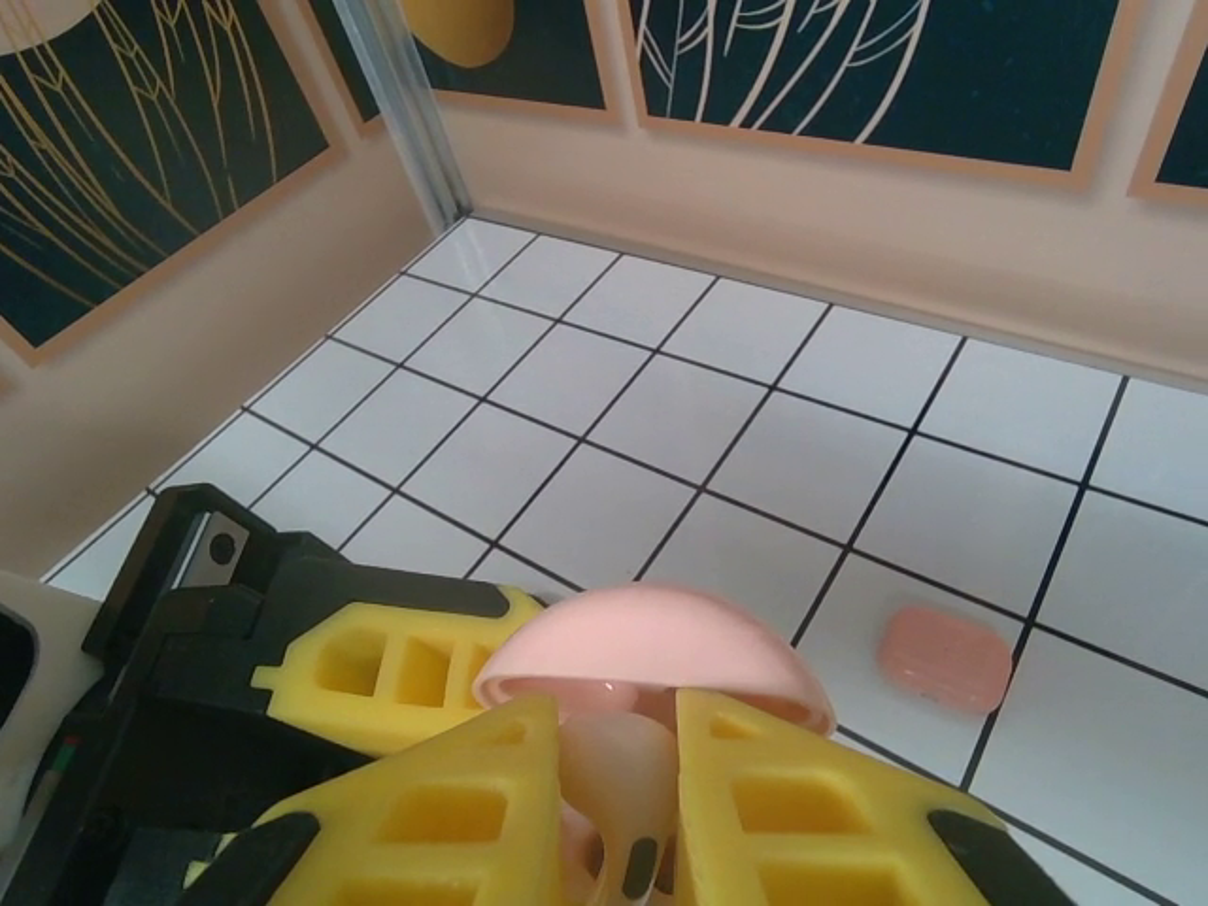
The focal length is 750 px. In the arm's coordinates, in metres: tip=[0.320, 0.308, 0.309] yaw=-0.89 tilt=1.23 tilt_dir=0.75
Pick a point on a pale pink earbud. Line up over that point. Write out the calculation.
Pale pink earbud: pixel (618, 765)
Where the gripper would land: (620, 736)
Error right in the image ~ 0.001 m
Error up in the image ~ -0.006 m
Image right, in the arm's axes = (cos(yaw), sin(yaw)) = (cos(-0.89), sin(-0.89)) = (0.629, -0.777)
Image up, in the arm's axes = (-sin(yaw), cos(yaw)) = (0.777, 0.629)
Move = error right * image right + error up * image up = 0.001 * (0.629, -0.777) + (-0.006) * (0.777, 0.629) = (-0.004, -0.005) m
Goal = tip + move = (0.320, 0.308) + (-0.004, -0.005) = (0.316, 0.303) m
Distance to move = sqrt((-0.004)**2 + (-0.005)**2) = 0.006 m
Lined up before moving (within 0.02 m)? 0.006 < 0.02, so yes
